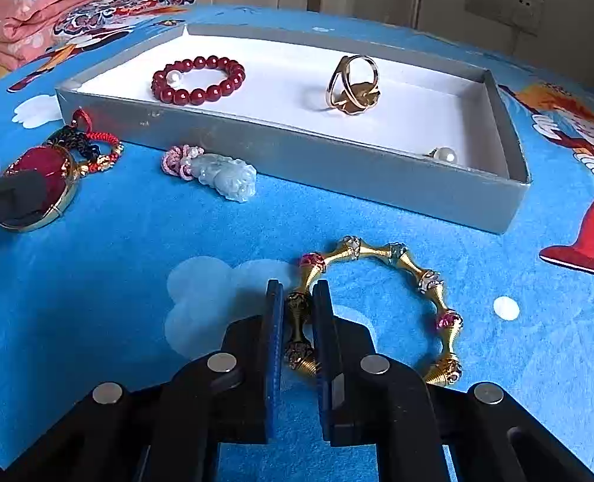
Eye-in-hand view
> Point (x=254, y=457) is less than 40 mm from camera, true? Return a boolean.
false
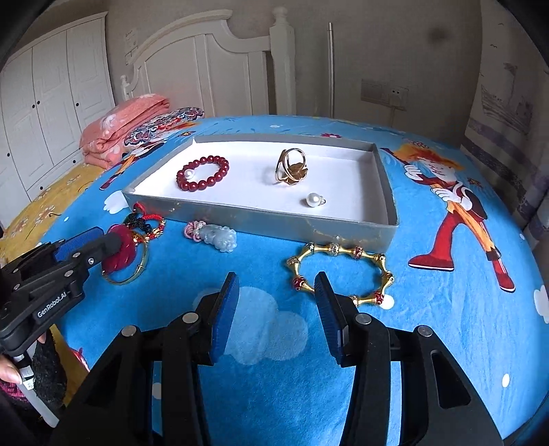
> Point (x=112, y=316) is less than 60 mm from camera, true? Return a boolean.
false
